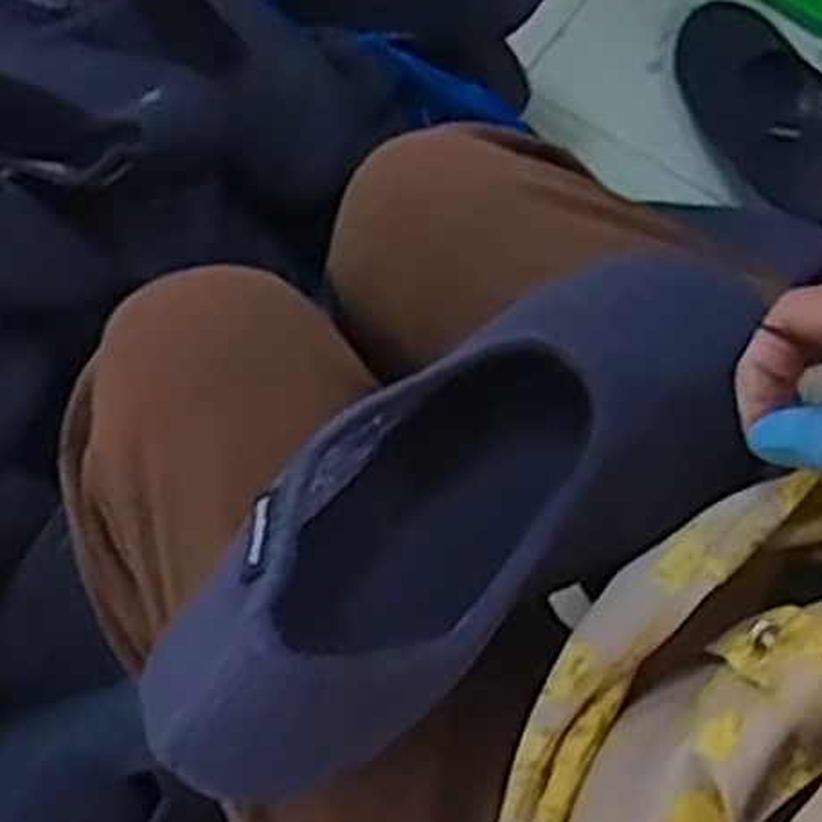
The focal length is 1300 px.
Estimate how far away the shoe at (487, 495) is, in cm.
42.6
